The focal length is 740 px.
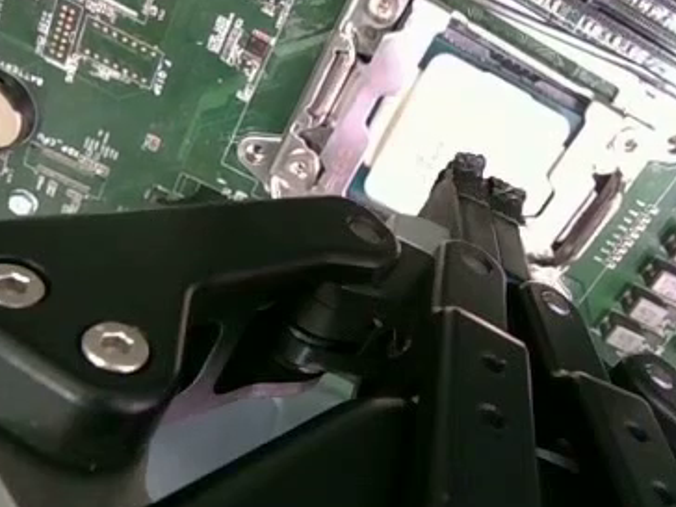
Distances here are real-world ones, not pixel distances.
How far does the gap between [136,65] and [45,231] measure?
119 mm

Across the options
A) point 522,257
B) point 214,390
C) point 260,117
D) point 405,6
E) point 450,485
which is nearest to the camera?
point 450,485

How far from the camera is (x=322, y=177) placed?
19.2 centimetres

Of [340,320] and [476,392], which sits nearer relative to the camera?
[476,392]

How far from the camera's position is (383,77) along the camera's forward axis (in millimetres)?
176

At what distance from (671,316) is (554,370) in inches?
4.79

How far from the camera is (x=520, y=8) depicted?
16.9 centimetres

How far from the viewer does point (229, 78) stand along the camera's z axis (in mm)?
190

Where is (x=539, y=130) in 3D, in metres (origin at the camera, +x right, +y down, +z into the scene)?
(0.049, -0.030, 0.177)

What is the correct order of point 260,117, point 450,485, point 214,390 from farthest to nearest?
point 260,117 → point 214,390 → point 450,485

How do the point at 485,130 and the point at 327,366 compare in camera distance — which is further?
the point at 485,130

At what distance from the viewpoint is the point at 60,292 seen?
7.7 cm

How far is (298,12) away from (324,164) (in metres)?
0.037

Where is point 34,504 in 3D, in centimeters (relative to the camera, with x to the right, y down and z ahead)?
(-2.7, 2.3, 6.9)

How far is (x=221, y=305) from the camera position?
0.093m

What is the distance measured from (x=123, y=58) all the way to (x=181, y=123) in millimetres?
21

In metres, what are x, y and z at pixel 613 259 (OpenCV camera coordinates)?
(0.077, 0.002, 0.199)

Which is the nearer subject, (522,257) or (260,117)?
(522,257)

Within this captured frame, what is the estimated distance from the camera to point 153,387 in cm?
7.2

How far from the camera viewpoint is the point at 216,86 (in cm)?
19.1

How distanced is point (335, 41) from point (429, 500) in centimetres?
13.2

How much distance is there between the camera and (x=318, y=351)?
0.108 meters

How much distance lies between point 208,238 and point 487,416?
0.134 feet
